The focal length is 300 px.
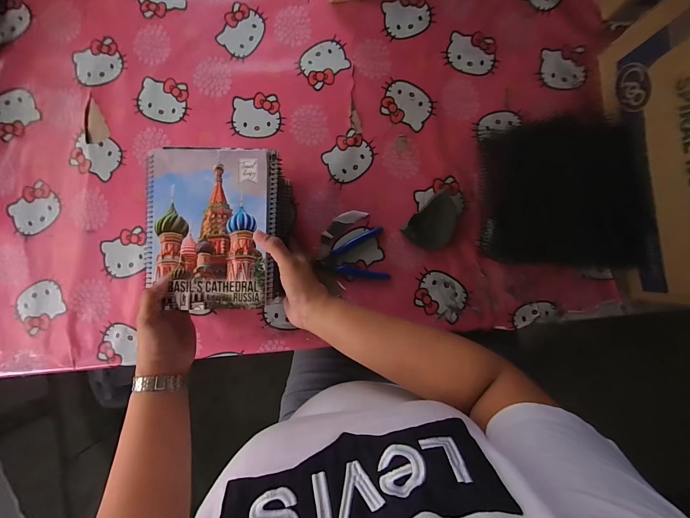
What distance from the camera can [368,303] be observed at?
1.594ft

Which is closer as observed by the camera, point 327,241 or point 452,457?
point 452,457

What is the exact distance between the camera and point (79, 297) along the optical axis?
0.48m

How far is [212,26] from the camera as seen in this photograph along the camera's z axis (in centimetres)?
49.5

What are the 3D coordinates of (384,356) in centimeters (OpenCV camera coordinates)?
(4.6, 11.4, 35.0)

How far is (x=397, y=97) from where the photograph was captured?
19.35 inches

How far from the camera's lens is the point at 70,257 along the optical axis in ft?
1.60

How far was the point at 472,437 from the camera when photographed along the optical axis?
23.9 centimetres

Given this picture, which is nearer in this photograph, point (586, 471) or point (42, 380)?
point (586, 471)

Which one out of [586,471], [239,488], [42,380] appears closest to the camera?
[586,471]

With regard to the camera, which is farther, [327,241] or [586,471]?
[327,241]

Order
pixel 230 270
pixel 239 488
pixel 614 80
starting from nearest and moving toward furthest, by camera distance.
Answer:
pixel 239 488 < pixel 230 270 < pixel 614 80

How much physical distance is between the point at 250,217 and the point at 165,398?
0.765 feet

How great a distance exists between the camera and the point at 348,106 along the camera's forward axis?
0.49m

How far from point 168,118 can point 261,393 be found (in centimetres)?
95.7

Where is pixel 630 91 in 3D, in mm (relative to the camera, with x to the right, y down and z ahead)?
(424, -248, 445)

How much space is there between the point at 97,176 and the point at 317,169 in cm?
35.6

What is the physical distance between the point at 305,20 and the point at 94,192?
44.8 cm

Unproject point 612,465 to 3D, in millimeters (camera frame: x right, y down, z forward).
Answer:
(196, 151, 220)

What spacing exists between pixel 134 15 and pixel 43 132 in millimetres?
243

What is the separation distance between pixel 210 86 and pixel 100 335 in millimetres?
441

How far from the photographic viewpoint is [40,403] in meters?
0.81

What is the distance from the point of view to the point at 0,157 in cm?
48.7
